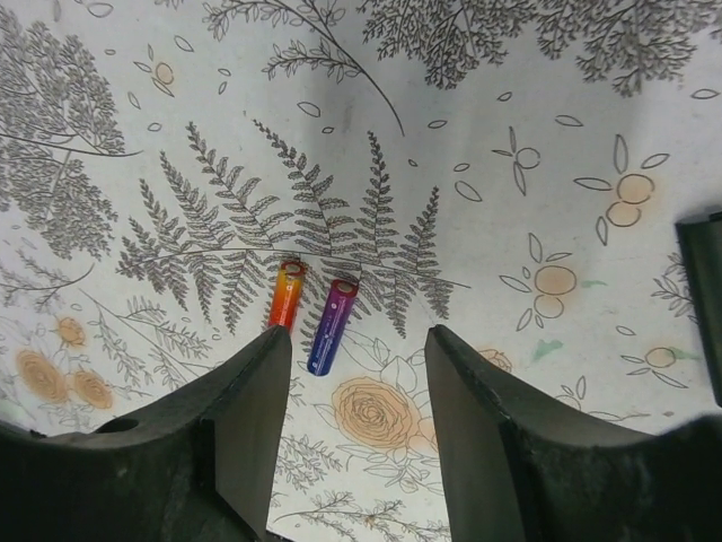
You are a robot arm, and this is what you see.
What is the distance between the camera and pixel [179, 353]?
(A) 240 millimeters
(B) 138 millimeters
A
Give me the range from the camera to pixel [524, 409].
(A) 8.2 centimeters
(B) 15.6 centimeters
A
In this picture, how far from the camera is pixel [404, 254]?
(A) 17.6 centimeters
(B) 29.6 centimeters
A
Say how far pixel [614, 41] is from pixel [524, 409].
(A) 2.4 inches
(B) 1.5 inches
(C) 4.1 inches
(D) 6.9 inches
C
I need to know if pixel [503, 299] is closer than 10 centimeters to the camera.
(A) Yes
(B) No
B
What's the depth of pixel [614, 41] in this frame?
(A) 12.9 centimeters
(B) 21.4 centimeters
A
